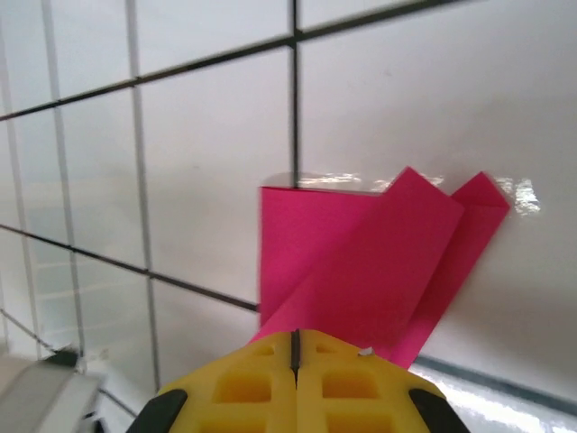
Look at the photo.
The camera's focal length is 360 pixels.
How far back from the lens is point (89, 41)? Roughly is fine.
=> It's roughly 20 centimeters from the lens.
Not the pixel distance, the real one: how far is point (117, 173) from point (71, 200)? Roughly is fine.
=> 7 centimeters
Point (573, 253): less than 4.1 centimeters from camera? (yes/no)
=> no
